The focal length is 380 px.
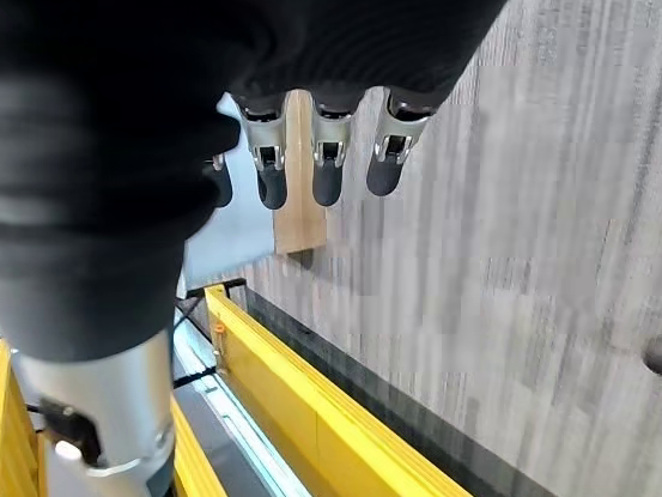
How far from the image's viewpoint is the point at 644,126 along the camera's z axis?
0.460 metres

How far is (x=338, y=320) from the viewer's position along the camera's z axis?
3.326 feet

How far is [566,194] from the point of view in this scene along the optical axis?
0.539 metres

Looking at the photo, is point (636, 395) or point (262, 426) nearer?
point (636, 395)

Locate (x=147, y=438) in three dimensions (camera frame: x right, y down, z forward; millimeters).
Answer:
(-42, 44, 84)

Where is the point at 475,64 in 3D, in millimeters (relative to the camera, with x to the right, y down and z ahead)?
(211, -270, 575)

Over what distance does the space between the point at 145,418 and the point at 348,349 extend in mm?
963

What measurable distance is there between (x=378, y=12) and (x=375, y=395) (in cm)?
101.1

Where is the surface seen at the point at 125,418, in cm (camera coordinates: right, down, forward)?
(-4.4, 3.6, 7.7)

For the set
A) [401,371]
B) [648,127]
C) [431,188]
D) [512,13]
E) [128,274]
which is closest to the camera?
[128,274]

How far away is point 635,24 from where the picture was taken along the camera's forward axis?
0.437 meters

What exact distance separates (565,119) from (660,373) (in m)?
0.348

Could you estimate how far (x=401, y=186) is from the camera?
0.742 metres

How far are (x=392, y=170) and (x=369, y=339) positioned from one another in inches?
32.13

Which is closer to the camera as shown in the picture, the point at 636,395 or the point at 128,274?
the point at 128,274

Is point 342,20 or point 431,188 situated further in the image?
point 431,188

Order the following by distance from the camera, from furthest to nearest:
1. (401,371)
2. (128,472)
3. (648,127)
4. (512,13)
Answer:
1. (401,371)
2. (512,13)
3. (648,127)
4. (128,472)

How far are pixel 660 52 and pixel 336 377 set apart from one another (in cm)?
94.3

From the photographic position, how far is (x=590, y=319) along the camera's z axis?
1.831ft

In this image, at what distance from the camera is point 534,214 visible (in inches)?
22.71

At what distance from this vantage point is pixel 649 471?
54.3cm

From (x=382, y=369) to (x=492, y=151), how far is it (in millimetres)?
566

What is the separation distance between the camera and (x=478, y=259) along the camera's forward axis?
0.665 m
